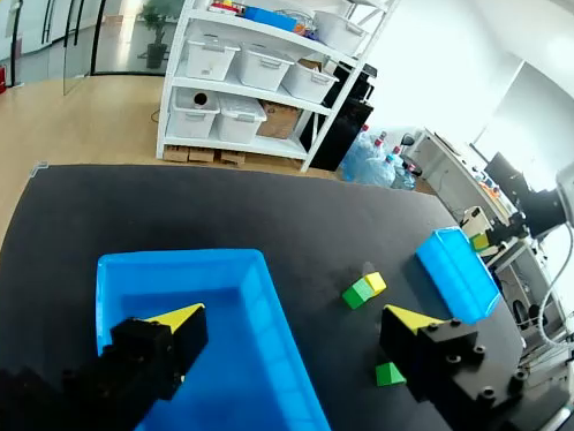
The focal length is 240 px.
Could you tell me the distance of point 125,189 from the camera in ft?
1.038

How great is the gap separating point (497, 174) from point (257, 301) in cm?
291.8

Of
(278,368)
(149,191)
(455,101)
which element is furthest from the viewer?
(455,101)

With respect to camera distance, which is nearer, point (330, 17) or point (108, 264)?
point (108, 264)

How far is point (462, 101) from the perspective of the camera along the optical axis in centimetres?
228.7

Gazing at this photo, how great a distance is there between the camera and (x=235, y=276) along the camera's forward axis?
0.879 ft

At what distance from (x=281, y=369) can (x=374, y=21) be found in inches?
81.29

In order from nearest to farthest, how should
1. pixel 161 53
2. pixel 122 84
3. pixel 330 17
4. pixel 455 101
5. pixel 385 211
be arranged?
1. pixel 385 211
2. pixel 330 17
3. pixel 122 84
4. pixel 161 53
5. pixel 455 101

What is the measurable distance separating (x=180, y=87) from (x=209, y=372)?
58.28 inches

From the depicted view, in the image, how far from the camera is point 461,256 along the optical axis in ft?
1.681

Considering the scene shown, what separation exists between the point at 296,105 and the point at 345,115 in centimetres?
42.0

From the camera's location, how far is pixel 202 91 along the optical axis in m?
1.179

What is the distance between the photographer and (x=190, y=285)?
9.93 inches

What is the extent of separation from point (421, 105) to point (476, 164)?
96.5 cm

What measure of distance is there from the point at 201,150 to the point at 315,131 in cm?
83.3

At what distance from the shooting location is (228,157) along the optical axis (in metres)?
1.591

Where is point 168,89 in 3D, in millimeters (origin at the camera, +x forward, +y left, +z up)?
(1111, 664, 708)

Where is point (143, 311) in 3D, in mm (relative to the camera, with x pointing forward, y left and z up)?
(220, 160, -105)

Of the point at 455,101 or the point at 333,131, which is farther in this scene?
the point at 455,101

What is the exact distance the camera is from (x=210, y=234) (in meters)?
0.329

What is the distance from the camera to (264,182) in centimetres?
45.2

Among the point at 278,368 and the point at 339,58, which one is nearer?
the point at 278,368

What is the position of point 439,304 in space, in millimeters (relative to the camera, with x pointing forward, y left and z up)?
(409, -318, -186)
